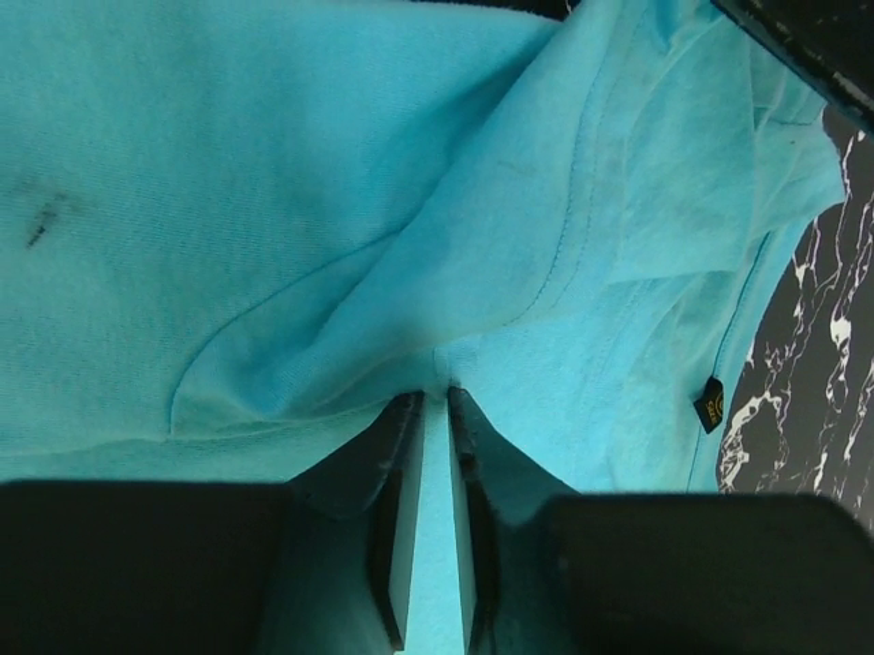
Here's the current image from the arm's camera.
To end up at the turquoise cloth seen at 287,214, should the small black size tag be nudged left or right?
left
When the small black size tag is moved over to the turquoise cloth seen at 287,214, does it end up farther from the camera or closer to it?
closer
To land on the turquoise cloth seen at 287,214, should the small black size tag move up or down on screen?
up
